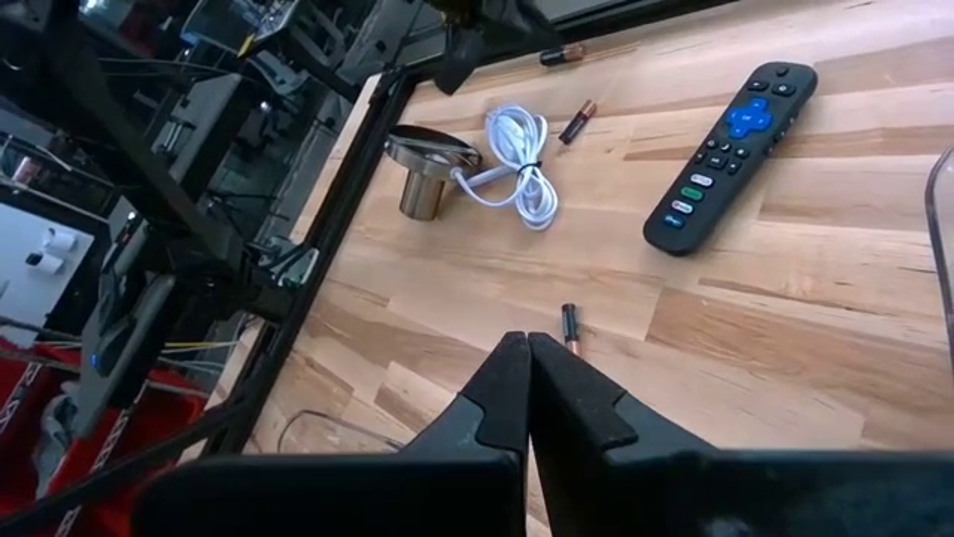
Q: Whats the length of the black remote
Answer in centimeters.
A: 14.0 cm
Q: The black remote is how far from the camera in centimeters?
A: 30.0 cm
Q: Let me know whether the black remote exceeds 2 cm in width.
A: yes
